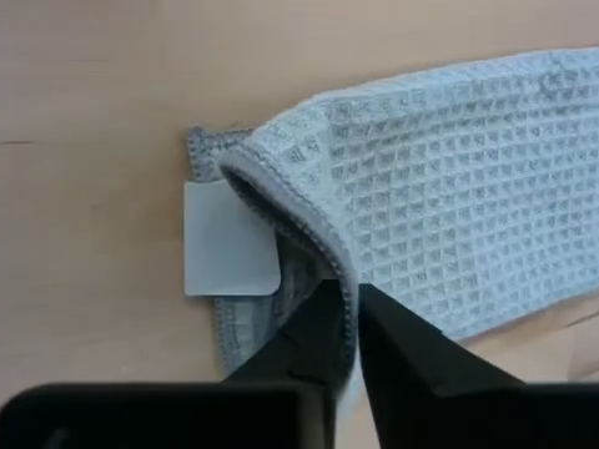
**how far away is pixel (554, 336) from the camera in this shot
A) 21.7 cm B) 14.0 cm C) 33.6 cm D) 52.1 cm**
A)

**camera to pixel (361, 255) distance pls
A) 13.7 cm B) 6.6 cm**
A)

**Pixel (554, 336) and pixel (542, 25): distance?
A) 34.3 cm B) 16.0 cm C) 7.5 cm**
B)

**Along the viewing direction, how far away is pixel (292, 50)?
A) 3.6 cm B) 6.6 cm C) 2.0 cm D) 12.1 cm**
D)

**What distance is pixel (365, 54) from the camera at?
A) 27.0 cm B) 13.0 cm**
B)

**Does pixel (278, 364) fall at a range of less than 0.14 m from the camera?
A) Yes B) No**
A)

